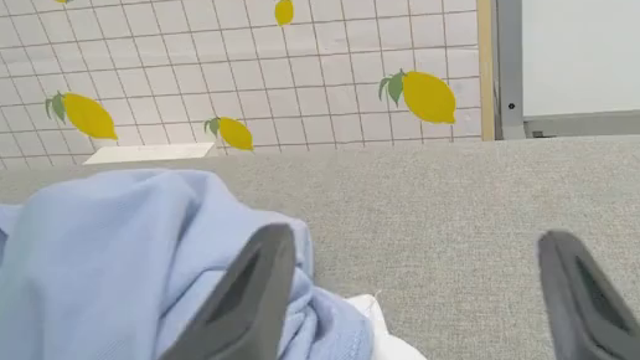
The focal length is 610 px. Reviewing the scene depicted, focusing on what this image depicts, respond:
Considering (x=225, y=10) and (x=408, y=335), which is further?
(x=225, y=10)

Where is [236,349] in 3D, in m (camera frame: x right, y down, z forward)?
(-0.011, 0.024, 0.087)

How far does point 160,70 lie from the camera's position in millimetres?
1042

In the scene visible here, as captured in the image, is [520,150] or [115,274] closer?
[115,274]

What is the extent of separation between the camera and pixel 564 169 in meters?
0.403

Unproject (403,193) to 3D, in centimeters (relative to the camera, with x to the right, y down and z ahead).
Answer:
(5.7, 0.9, 40.6)

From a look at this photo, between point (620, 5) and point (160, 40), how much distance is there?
76.5 centimetres

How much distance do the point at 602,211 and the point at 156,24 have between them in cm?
82.1

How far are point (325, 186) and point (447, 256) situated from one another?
127mm

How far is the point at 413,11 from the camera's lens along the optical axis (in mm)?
895

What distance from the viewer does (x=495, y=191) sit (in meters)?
0.391

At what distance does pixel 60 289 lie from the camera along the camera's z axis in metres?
0.236

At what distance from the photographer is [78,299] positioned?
23.4 centimetres

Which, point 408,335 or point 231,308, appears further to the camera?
point 408,335

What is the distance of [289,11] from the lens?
0.941 metres

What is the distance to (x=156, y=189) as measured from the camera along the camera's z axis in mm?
260

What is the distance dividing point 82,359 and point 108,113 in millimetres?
950
